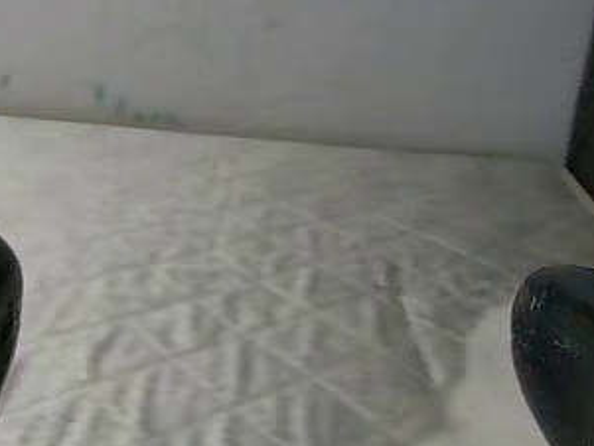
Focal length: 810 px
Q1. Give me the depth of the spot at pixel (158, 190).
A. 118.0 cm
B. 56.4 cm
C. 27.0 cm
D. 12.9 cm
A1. A.

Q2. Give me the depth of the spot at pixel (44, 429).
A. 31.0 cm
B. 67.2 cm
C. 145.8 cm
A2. B.

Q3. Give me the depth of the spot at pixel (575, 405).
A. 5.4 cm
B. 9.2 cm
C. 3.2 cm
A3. B.

